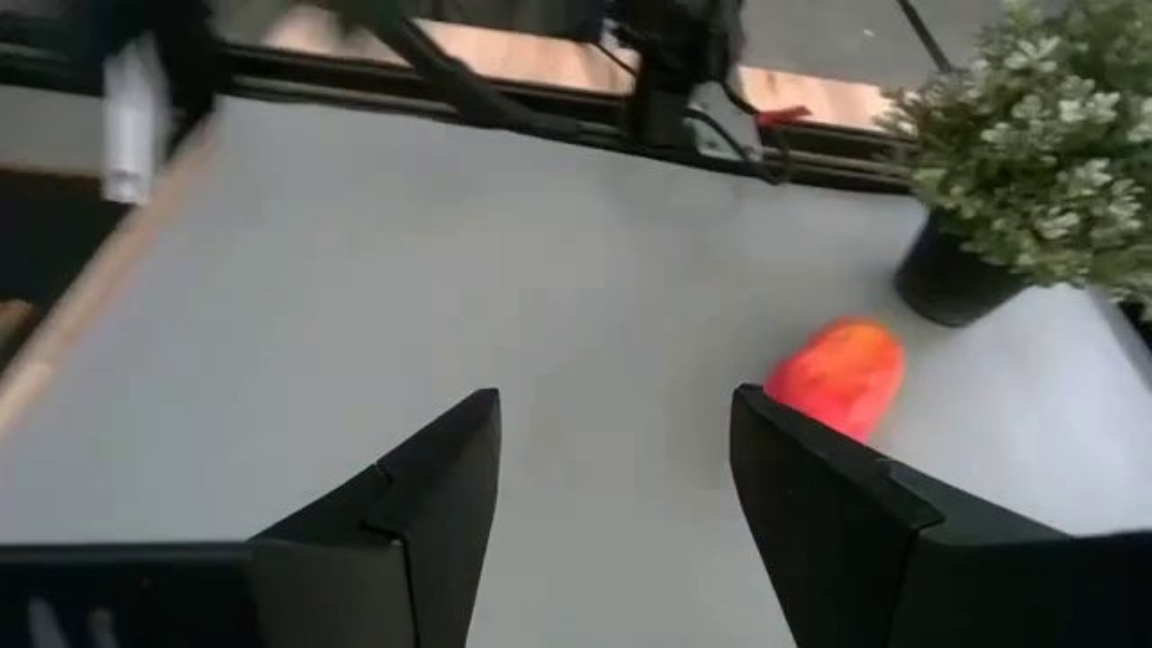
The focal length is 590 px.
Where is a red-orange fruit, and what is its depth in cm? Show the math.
Position in the image: (837, 375)
Endpoints: (801, 347), (893, 396)
Size in pixels = √((893 - 801)² + (396 - 347)²) = 104 px
Actual size ≈ 5.6 cm
Depth = focal length · actual size / size in pixels = 590 · 5.6 / 104 = 31.8 cm
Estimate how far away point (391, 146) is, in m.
0.460
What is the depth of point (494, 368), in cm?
35.1
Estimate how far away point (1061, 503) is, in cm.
33.7
